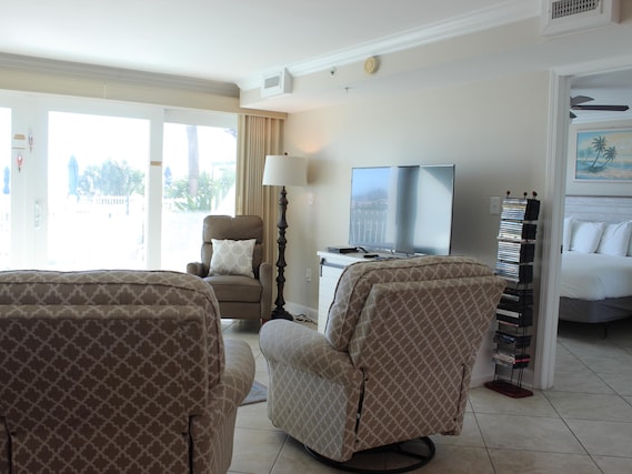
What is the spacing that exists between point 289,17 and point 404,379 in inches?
93.1

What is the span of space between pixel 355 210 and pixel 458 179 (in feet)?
3.33

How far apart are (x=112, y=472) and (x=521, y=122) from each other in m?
3.28

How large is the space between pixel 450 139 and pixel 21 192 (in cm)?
371

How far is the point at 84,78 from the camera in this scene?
5.42 meters

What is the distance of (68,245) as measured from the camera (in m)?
5.70

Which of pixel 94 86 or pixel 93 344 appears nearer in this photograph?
pixel 93 344

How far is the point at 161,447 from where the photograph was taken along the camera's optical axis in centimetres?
201

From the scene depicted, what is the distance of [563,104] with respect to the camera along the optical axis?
392 cm

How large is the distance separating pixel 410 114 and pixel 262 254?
1.91 metres

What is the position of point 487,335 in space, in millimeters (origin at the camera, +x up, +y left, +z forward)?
(-654, -1130, 4141)

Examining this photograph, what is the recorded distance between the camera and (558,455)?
306cm

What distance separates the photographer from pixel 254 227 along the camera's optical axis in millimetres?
5993

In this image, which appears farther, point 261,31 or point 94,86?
point 94,86

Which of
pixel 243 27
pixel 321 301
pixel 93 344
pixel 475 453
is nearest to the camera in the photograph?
pixel 93 344

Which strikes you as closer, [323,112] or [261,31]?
[261,31]

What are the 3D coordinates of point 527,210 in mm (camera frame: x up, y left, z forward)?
(161, -1271, 3779)

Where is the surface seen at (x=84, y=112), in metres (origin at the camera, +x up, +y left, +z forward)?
(1.14, 2.12, 5.68)

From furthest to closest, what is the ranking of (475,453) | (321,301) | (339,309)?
(321,301), (475,453), (339,309)

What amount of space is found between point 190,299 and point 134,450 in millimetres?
560

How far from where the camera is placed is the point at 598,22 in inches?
119

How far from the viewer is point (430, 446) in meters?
3.06

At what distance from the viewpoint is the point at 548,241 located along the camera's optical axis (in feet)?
13.0
